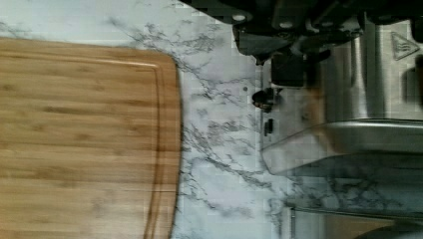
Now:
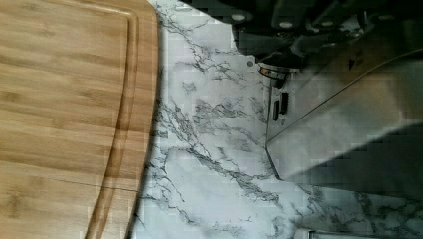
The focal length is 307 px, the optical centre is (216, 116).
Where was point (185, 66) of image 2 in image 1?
[197, 96]
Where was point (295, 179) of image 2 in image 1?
[281, 174]
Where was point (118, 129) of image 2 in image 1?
[158, 151]
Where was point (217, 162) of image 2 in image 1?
[227, 165]
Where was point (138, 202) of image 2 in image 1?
[176, 198]
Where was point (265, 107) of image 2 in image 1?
[258, 121]
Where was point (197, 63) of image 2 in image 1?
[206, 93]
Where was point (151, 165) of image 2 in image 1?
[181, 172]
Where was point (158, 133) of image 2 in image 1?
[184, 149]
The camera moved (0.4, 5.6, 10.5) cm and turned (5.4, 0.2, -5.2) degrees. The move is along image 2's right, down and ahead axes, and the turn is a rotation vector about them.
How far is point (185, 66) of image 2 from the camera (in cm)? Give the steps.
Match in image 1: (197, 96)
Lens distortion: small
Corrected for the turn = (197, 96) rotated by (-5.4, -0.2, 5.2) degrees = (197, 123)
Parallax in y = 123 - 66 = 57 px
Pixels from centre = 123 - 116 = 7 px
Depth = (focal length * move down - pixels from centre * move ahead) / parallax = (307 * 5.6 - 7 * 10.5) / 57 = (1719.2 - 73.5) / 57 = 1645.7 / 57 = 28.9 cm
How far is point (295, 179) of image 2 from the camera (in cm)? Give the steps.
Match in image 1: (281, 174)
Lens distortion: small
Corrected for the turn = (281, 174) rotated by (-5.4, -0.2, 5.2) degrees = (274, 210)
Parallax in y = 210 - 179 = 31 px
Pixels from centre = 210 - 116 = 94 px
Depth = (focal length * move down - pixels from centre * move ahead) / parallax = (307 * 5.6 - 94 * 10.5) / 31 = (1719.2 - 987) / 31 = 732.2 / 31 = 23.6 cm
